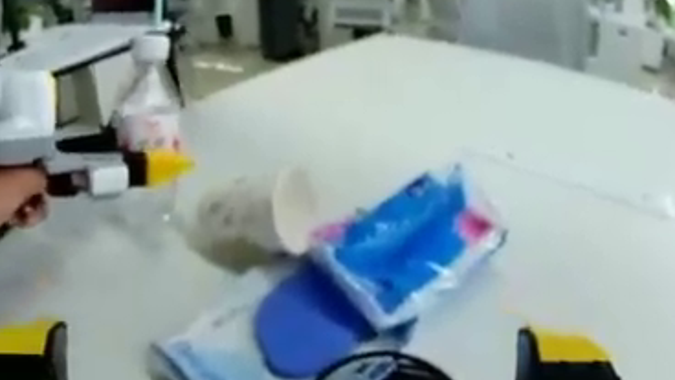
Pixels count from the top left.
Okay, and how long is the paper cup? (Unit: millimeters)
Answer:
93
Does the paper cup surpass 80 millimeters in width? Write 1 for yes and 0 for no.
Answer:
0
